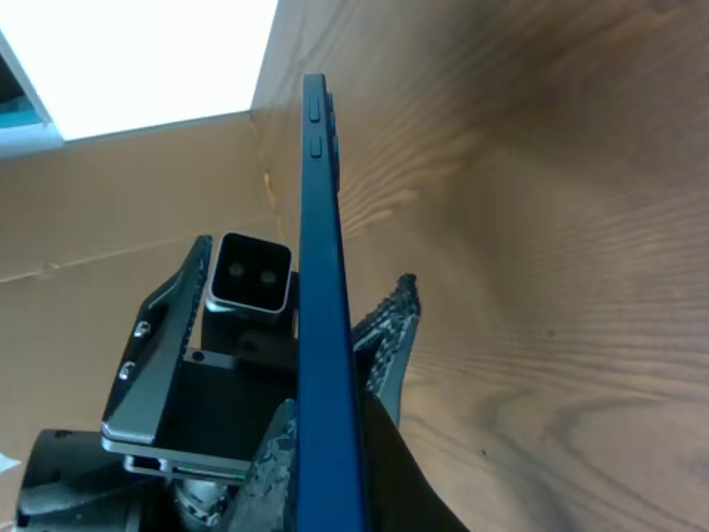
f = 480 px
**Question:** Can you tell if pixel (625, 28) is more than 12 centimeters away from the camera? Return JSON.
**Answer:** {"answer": true}

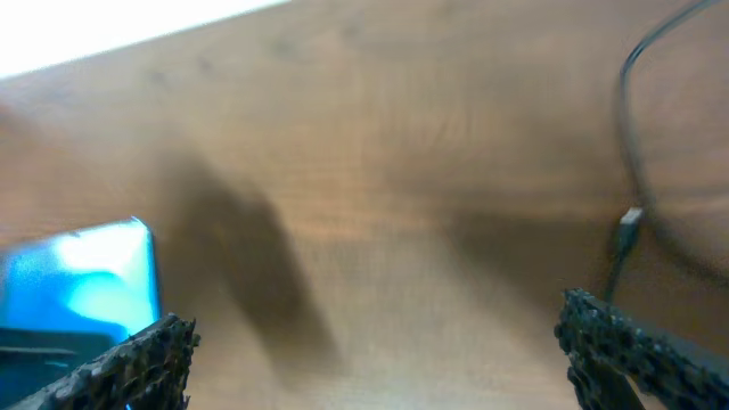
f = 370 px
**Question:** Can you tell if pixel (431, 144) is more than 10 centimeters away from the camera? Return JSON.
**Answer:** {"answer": true}

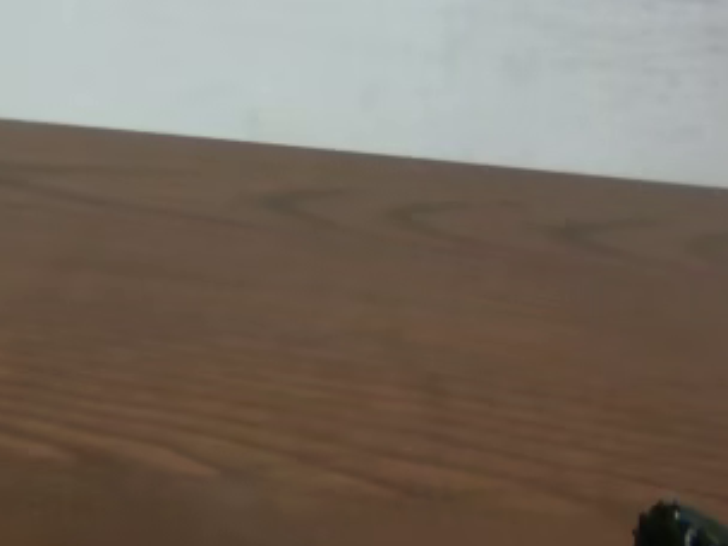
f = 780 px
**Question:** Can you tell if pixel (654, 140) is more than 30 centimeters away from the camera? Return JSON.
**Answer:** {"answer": true}

